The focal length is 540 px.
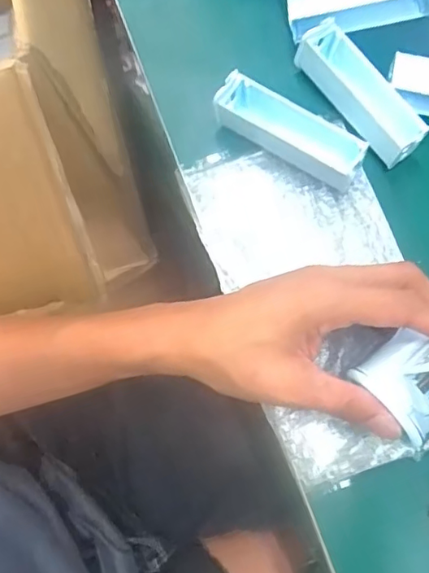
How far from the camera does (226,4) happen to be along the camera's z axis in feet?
1.35

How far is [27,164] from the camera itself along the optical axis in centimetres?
31.9

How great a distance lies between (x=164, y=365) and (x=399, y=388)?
132 mm

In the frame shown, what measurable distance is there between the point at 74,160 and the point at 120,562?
12.28 inches

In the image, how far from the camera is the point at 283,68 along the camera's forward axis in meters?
0.40

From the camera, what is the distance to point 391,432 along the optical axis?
0.28 metres

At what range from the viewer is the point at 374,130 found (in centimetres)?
36.4

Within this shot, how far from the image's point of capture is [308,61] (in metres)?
0.37

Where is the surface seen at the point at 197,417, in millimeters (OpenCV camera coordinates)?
(-14, 118, 484)

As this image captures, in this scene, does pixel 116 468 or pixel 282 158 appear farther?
pixel 116 468

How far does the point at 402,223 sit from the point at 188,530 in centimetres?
32.2

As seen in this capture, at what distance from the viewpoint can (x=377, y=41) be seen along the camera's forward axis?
38.9 centimetres

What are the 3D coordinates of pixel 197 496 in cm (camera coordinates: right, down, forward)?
(-1.5, 18.9, 48.2)

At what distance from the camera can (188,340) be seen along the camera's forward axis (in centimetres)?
30.4

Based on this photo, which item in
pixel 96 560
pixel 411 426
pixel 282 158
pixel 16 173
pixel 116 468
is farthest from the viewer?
pixel 116 468

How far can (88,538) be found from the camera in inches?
16.69

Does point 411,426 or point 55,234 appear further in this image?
point 55,234

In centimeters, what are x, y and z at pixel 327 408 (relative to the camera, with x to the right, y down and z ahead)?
(6.1, 6.5, 28.5)

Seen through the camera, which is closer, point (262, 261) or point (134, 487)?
point (262, 261)

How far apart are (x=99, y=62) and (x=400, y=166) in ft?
0.85

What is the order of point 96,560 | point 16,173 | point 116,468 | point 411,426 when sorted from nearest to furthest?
point 411,426, point 16,173, point 96,560, point 116,468

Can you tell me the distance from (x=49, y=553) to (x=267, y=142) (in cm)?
30.5

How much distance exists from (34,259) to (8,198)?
0.05 m
